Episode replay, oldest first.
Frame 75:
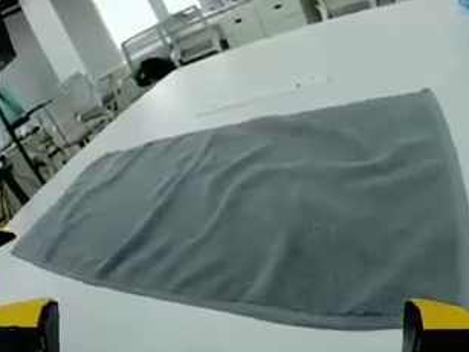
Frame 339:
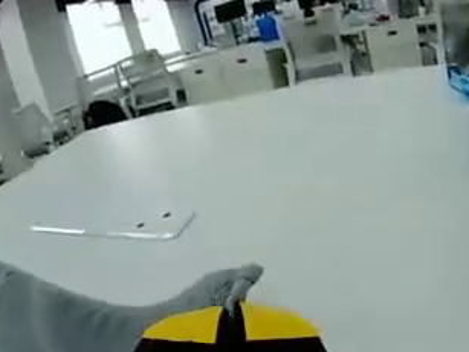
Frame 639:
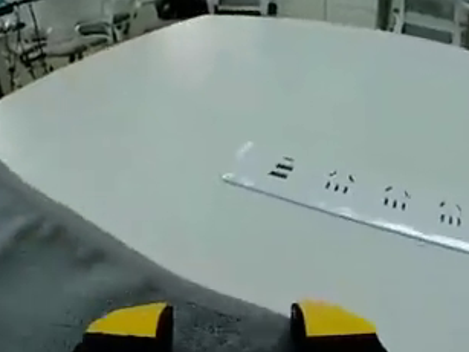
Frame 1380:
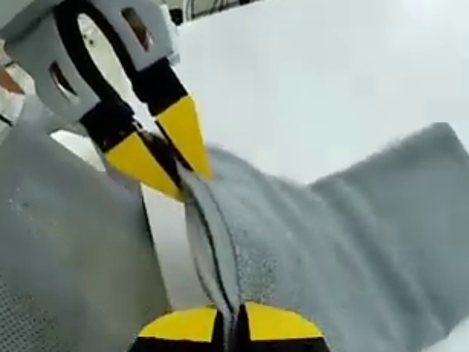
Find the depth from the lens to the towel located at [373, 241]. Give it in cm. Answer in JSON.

{"estimate_cm": 25.9}

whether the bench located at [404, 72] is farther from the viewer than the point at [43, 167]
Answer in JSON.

{"estimate": true}

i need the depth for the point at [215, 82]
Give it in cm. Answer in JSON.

{"estimate_cm": 48.8}

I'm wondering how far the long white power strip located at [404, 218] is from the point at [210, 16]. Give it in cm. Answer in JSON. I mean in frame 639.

{"estimate_cm": 78.3}

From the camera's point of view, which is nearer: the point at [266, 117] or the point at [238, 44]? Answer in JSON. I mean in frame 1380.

{"estimate": "point at [266, 117]"}

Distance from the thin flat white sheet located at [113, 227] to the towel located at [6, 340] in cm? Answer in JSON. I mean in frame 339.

{"estimate_cm": 19.9}

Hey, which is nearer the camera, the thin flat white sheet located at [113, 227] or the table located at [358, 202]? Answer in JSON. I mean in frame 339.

{"estimate": "table"}

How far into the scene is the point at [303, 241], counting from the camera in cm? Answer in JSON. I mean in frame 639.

{"estimate_cm": 17.9}

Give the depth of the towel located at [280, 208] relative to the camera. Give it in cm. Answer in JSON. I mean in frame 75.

{"estimate_cm": 33.5}

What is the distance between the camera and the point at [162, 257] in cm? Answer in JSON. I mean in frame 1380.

{"estimate_cm": 30.0}

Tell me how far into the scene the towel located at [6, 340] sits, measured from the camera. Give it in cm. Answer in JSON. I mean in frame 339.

{"estimate_cm": 22.0}

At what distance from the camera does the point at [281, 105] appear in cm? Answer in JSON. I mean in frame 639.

{"estimate_cm": 32.1}

